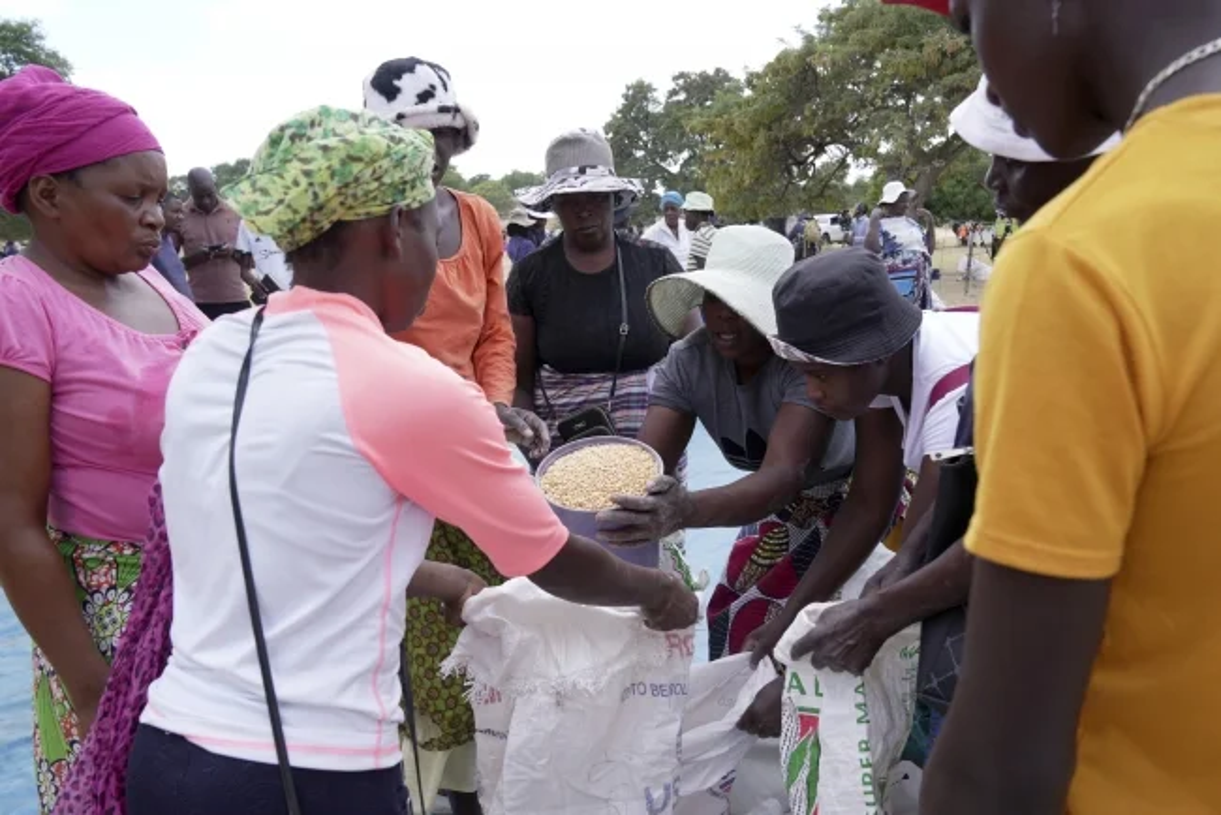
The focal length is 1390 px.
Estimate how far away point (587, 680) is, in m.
2.558
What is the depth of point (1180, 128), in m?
1.366
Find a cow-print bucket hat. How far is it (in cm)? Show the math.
Position in the image: (419, 98)
Endpoints: (370, 76), (478, 126)
Span in pixels = sqrt((478 - 370)**2 + (126 - 76)**2) = 119 px
True span ~ 25.9 cm
Depth = focal length * true span / span in pixels = 1390 * 25.9 / 119 = 302.5 cm
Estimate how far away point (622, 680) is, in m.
2.580
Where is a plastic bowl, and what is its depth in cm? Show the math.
Position in the image: (590, 517)
Endpoints: (566, 445), (650, 568)
Span in pixels = sqrt((650 - 566)**2 + (568 - 445)**2) = 149 px
True span ~ 27.3 cm
Depth = focal length * true span / span in pixels = 1390 * 27.3 / 149 = 254.7 cm
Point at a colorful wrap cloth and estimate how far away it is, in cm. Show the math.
Position in the image: (331, 175)
Endpoints: (228, 199), (432, 149)
Span in pixels = sqrt((432 - 228)**2 + (199 - 149)**2) = 210 px
True span ~ 29.8 cm
Depth = focal length * true span / span in pixels = 1390 * 29.8 / 210 = 197.2 cm
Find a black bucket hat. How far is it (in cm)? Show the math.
Position in the image: (842, 310)
Endpoints: (776, 308), (923, 314)
Span in pixels = sqrt((923 - 776)**2 + (314 - 308)**2) = 147 px
True span ~ 26.3 cm
Depth = focal length * true span / span in pixels = 1390 * 26.3 / 147 = 248.7 cm
